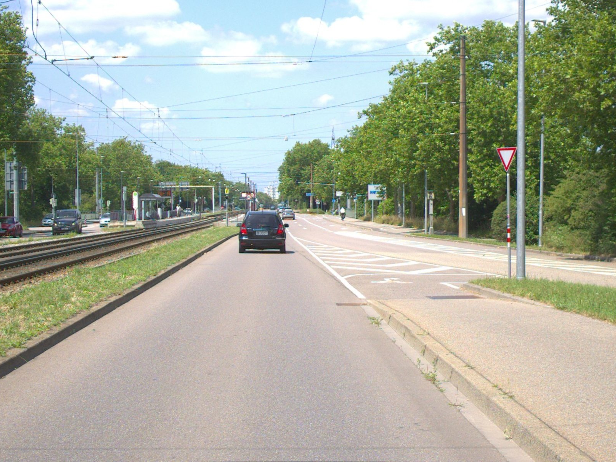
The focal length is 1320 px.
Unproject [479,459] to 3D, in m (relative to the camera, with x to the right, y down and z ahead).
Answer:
(1.04, 1.38, 8.04)

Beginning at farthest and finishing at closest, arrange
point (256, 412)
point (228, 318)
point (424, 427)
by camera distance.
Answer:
point (228, 318)
point (256, 412)
point (424, 427)

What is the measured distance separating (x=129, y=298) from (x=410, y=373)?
30.4ft

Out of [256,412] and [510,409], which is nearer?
[510,409]

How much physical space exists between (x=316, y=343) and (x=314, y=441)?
6.51 metres

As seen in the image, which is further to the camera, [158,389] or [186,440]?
[158,389]

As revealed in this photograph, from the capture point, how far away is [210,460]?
8.00 m

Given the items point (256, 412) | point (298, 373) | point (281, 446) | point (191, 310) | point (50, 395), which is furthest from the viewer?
point (191, 310)

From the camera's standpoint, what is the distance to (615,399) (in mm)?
9584

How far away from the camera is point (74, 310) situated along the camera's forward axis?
16.9m

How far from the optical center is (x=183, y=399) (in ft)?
34.5

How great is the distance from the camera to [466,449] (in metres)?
8.41

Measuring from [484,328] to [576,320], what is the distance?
4.04ft

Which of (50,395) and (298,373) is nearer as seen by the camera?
(50,395)

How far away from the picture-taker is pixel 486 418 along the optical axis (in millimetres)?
9779

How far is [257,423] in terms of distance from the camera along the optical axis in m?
9.31

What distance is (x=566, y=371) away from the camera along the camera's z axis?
11173 mm

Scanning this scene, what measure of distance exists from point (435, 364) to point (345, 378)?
1.47 meters

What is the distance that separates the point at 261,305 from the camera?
20.9 m

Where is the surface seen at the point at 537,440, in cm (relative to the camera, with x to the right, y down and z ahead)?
(143, 130, 827)

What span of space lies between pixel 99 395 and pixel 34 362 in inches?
88.8

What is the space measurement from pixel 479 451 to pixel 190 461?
1864 millimetres

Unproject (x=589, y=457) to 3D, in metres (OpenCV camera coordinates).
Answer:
(1.58, 1.27, 7.45)
